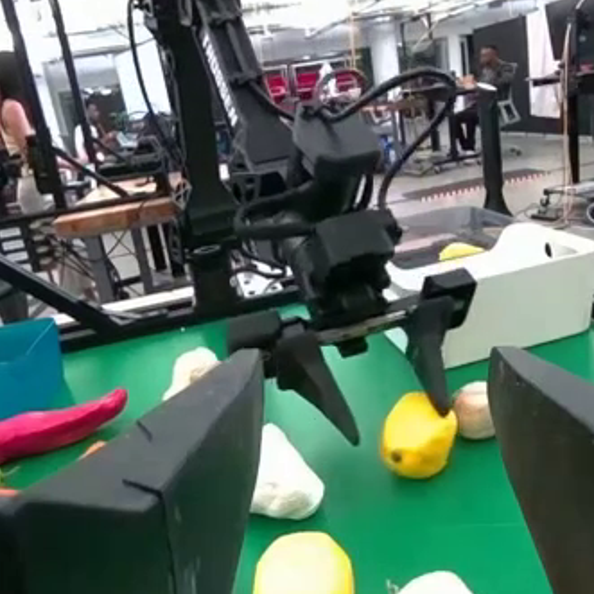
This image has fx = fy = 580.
Say the fruit at <417, 440> is blown rightward. Does it drift toward the edge or the middle of the image?
=> the edge
Would the test x > width / 2 evaluate to true for the garlic bulb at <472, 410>?
=> yes
Mirror this picture across its horizontal midline: is the garlic bulb now right or left of centre?
=> right
If the fruit at <417, 440> were nudged toward the picture's centre line, which way would it travel, left or right?
=> left
